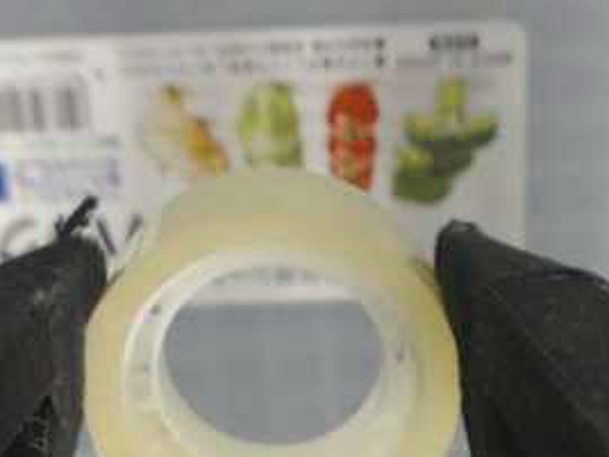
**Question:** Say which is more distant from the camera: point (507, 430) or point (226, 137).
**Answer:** point (226, 137)

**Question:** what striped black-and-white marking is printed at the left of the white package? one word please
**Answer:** barcode

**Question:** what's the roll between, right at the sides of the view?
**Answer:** two dark gripper fingers

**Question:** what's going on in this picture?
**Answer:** a roll of clear, yellowish tape sits between two dark gripper fingers, with a white printed package showing food pictures behind it.

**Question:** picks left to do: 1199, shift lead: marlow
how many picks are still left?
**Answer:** 1199 picks

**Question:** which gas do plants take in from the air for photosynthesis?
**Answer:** carbon dioxide

